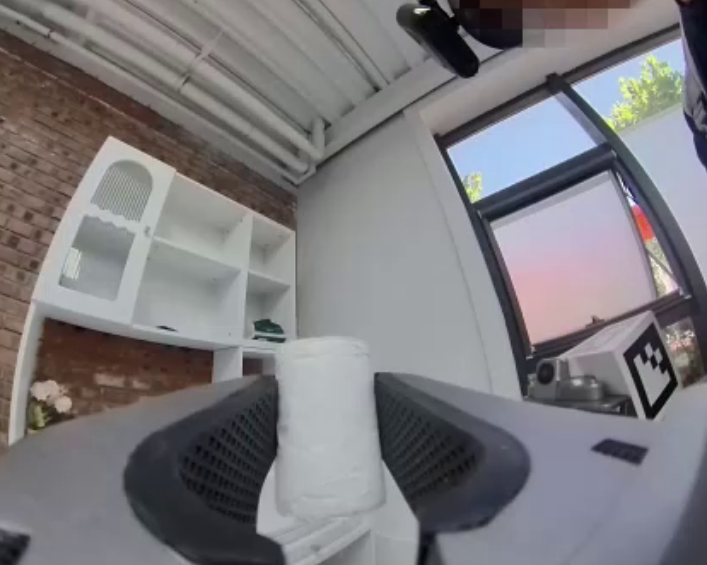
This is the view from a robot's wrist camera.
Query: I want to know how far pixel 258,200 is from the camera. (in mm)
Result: Approx. 1910 mm.
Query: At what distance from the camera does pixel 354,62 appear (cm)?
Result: Approx. 155.9 cm.
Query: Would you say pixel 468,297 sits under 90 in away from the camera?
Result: Yes.
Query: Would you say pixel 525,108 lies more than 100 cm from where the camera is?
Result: Yes.
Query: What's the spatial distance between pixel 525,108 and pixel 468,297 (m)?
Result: Approx. 1.625 m.
